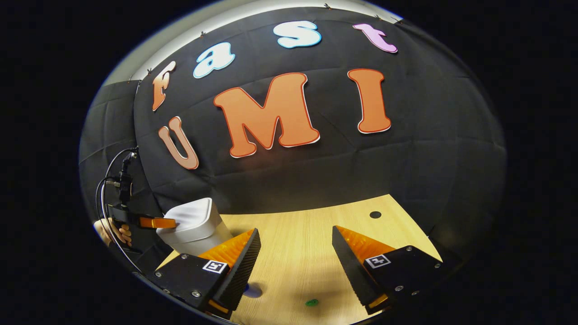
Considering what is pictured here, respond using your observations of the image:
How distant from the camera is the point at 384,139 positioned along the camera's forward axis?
0.472m

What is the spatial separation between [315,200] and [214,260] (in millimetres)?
543

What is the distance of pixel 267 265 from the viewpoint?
13.85 inches

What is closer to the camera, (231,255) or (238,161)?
(231,255)

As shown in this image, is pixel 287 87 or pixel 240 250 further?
pixel 287 87

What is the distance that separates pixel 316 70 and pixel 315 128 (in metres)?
0.245

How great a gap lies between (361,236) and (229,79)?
0.591 metres

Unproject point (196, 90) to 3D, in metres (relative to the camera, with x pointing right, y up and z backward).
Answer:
(-0.370, 0.341, -0.408)

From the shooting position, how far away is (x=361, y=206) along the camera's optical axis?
0.557 meters

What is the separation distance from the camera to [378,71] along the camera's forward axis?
14.51 inches

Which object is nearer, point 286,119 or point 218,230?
point 218,230

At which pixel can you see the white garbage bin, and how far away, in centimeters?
(195, 225), 26.3 centimeters

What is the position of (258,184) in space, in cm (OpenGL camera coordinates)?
(-12.5, -8.0, -56.0)

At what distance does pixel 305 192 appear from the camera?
1.877 feet

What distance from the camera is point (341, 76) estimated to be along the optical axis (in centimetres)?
39.5

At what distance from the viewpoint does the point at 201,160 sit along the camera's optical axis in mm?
519

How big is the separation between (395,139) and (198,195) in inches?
36.68

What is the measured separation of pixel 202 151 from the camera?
0.502 m
